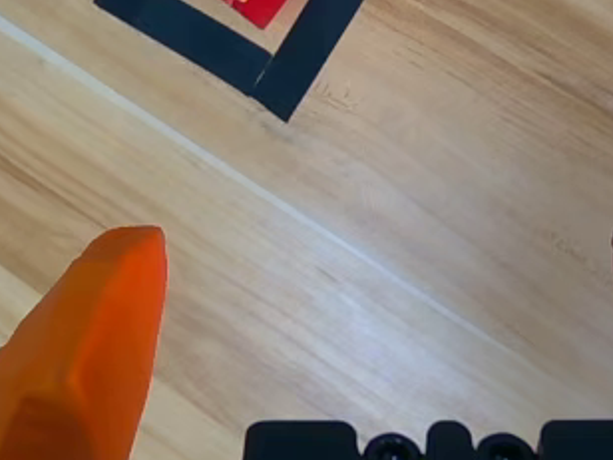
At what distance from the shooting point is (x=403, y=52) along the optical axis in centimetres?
30.5

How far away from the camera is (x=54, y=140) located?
342mm

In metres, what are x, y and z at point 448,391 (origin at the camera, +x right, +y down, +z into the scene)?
(0.056, 0.063, 0.302)

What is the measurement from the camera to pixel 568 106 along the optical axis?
0.289 meters

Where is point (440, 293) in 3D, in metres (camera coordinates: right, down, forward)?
(0.053, 0.025, 0.303)

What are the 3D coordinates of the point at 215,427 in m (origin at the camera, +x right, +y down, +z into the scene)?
(-0.037, 0.081, 0.326)

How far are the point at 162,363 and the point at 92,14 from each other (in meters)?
0.151

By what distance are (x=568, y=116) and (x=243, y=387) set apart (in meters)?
0.168

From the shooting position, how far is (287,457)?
81 millimetres

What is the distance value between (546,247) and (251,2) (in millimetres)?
145

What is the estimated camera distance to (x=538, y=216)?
293mm

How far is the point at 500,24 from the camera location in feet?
0.968

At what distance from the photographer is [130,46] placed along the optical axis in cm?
33.3

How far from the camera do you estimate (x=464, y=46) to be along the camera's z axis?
11.76 inches

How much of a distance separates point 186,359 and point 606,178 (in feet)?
0.600

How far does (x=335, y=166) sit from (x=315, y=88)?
0.032 meters

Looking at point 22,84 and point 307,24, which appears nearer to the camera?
point 307,24

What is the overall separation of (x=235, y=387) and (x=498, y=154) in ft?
0.464

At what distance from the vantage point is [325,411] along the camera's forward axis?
1.032ft

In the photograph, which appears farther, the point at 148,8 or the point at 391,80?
the point at 148,8
